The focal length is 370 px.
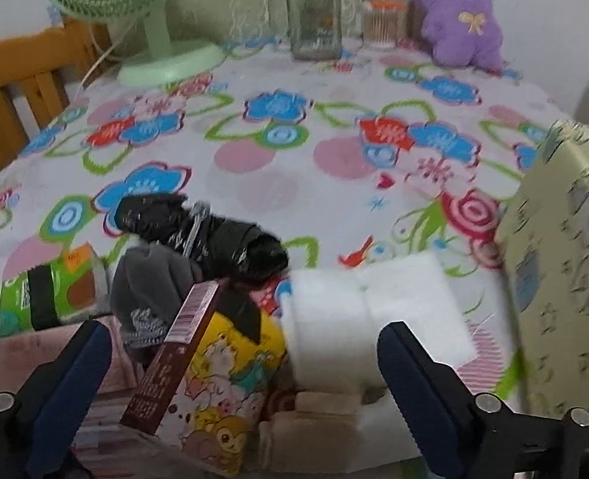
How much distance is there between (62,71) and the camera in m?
0.591

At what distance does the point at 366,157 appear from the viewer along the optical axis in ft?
0.991

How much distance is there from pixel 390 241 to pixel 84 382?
195mm

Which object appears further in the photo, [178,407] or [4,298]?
[4,298]

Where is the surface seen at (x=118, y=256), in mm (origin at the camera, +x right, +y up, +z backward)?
(-120, -12, -233)

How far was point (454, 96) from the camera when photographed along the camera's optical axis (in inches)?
15.45

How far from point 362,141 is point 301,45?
23.8cm

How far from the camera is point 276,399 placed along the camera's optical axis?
151 millimetres

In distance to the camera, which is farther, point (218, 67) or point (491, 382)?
point (218, 67)

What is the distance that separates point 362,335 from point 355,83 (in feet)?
1.152

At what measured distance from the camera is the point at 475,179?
278 mm

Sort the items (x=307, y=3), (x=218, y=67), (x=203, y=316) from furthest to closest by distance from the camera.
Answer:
(x=218, y=67) → (x=307, y=3) → (x=203, y=316)

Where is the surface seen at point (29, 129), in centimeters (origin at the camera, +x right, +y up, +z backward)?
(-61.8, 25.9, -67.8)

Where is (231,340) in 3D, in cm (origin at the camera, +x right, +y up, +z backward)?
(-2.5, -4.1, -14.4)

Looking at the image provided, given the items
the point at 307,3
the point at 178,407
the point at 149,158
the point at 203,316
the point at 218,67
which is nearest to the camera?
the point at 178,407

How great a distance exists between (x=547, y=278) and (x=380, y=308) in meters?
0.086

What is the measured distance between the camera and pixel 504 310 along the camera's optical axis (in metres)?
0.192

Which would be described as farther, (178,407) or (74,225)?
(74,225)

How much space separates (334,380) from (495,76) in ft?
1.667

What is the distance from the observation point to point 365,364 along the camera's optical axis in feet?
0.507

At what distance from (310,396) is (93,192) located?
0.257 metres

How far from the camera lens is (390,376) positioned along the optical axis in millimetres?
106

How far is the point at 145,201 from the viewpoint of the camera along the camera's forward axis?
0.204 m
